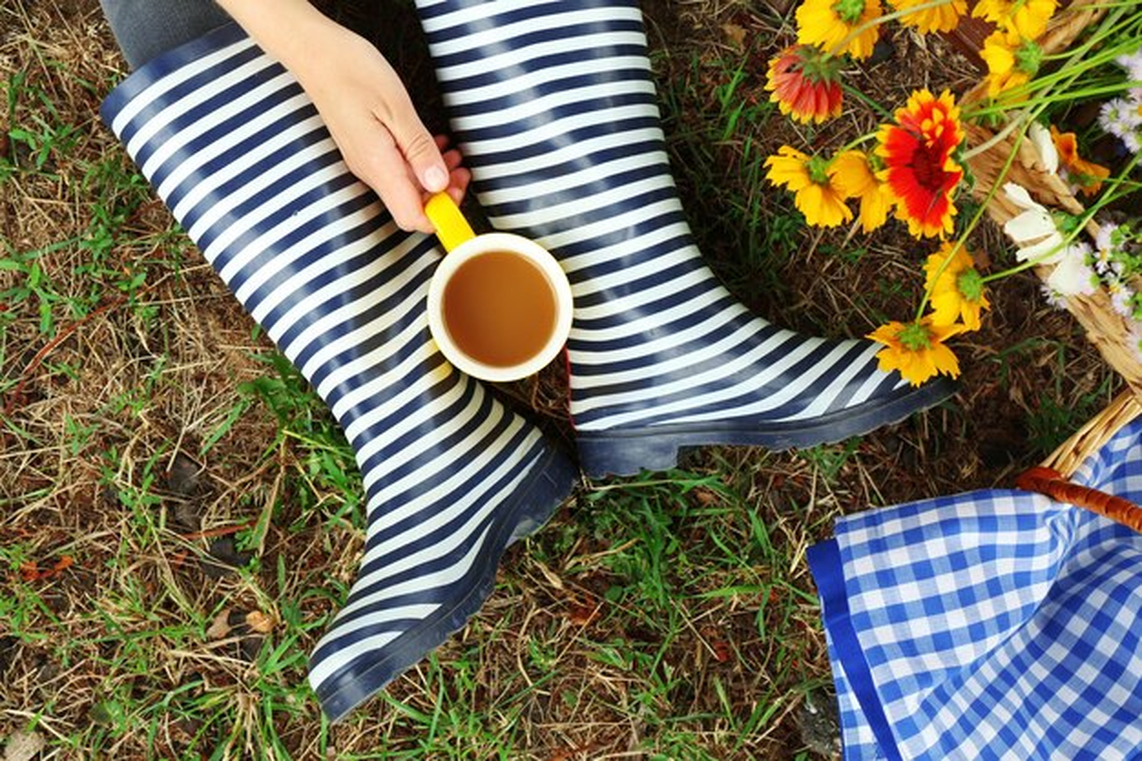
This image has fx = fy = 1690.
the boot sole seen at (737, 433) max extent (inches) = 9.7
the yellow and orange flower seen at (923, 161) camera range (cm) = 86.3
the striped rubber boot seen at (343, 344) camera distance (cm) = 107.1
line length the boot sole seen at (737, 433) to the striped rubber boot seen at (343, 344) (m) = 0.260
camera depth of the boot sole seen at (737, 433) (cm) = 109.4
